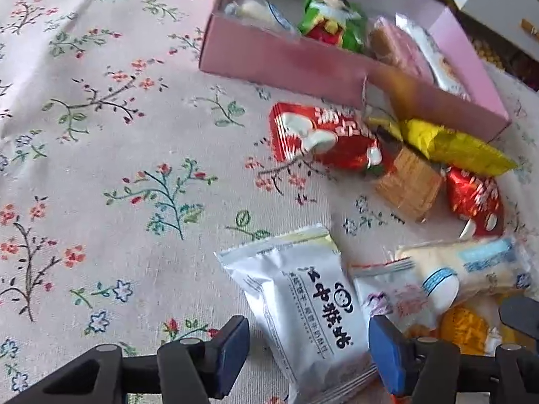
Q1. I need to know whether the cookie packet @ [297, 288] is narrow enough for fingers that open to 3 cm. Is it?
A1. no

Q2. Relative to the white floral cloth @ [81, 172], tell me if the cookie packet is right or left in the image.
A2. right

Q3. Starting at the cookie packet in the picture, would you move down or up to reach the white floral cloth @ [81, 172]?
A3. up

